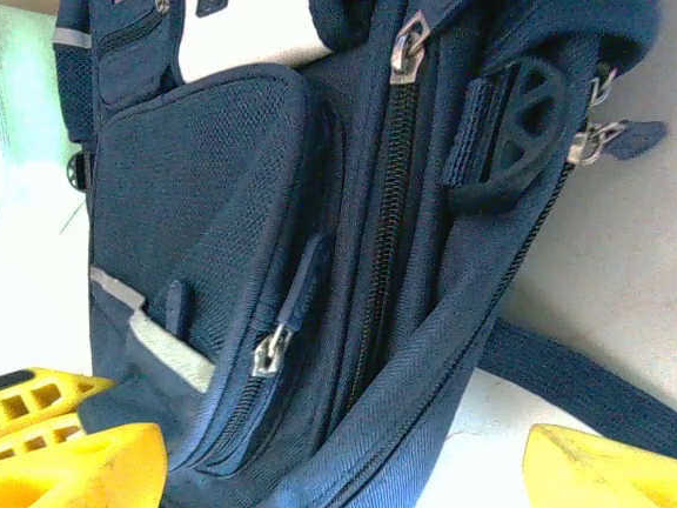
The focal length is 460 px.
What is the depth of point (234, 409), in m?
0.143
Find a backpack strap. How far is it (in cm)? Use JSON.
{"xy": [527, 359], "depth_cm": 17.1}
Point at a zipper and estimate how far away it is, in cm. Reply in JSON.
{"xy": [383, 261], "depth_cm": 12.6}
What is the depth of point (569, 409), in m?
0.165
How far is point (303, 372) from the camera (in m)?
0.144
